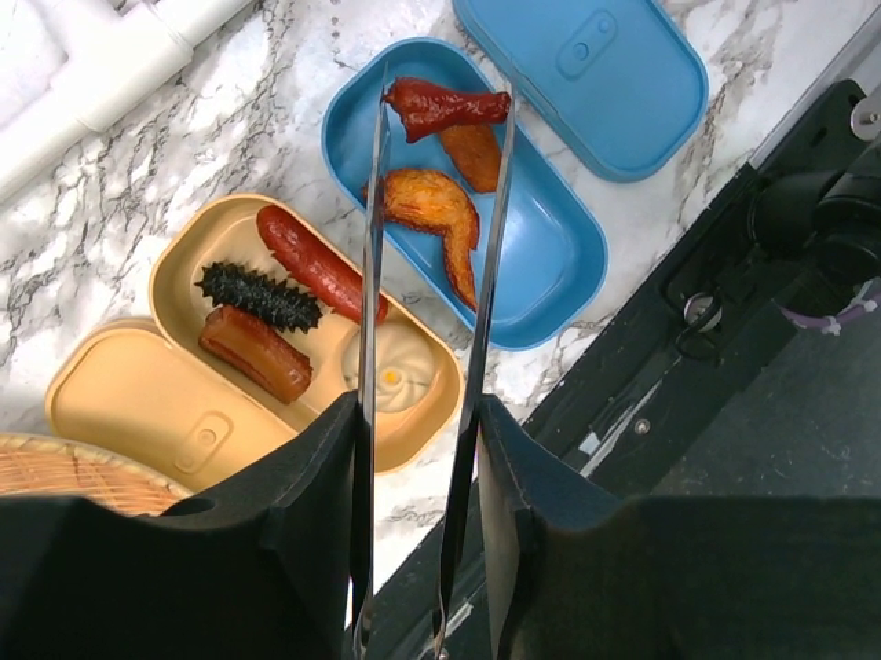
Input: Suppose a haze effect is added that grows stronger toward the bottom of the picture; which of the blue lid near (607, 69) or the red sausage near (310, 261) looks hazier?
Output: the red sausage
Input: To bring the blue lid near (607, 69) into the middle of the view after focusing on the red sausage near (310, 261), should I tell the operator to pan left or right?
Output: right
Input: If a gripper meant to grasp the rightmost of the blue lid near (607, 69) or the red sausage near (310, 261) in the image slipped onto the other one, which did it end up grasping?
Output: the red sausage
